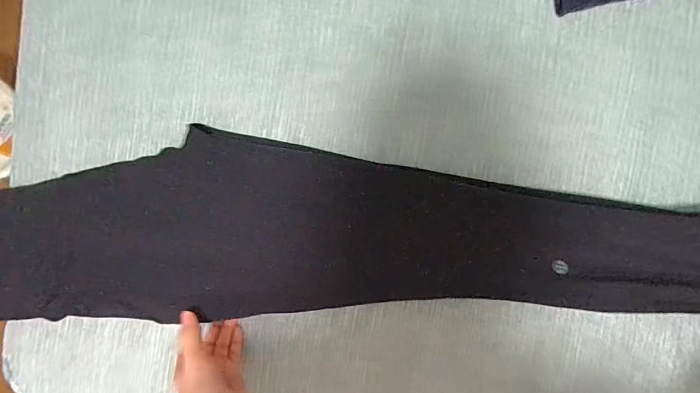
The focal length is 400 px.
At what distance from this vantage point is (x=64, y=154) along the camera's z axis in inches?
20.13

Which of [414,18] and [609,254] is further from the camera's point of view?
[414,18]

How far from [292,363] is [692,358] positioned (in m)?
0.458

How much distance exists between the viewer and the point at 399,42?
1.505 feet

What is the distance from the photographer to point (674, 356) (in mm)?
422

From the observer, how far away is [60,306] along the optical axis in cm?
49.1

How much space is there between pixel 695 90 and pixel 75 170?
72.2 cm

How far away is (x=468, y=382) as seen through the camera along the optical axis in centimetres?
44.7

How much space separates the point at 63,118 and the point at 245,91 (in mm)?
229

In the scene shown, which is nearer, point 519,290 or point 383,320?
point 519,290

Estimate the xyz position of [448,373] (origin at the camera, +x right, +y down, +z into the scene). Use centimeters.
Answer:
(11.6, 20.6, 45.1)

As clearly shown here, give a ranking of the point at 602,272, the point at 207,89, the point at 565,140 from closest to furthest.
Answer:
the point at 602,272, the point at 565,140, the point at 207,89

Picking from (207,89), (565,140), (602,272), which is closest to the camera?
(602,272)

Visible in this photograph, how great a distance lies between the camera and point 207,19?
0.488m

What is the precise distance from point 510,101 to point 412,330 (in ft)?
0.940

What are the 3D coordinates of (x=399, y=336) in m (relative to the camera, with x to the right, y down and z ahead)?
(0.060, 0.165, 0.461)

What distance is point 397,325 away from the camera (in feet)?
1.514

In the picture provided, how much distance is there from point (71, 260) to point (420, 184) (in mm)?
429

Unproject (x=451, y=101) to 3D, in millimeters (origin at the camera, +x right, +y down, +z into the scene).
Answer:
(116, -108, 449)

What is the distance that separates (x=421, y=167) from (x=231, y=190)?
22.3 cm

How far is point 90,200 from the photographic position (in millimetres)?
506

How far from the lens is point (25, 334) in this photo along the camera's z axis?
52.0 cm

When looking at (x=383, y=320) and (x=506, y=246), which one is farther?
(x=383, y=320)
